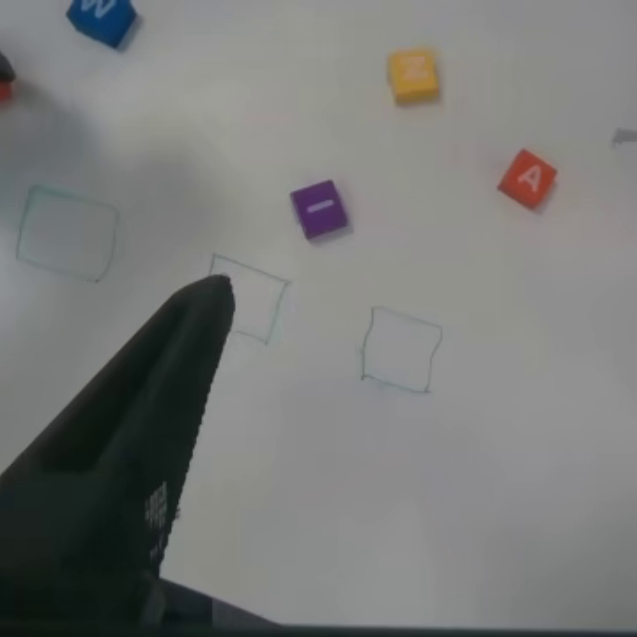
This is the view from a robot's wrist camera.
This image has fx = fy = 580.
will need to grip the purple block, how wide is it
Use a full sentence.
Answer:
A gripper closing on the purple block needs an opening of about 3.0 centimeters.
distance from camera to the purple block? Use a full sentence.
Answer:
Looking through the camera, the purple block is about 37.6 centimeters away.
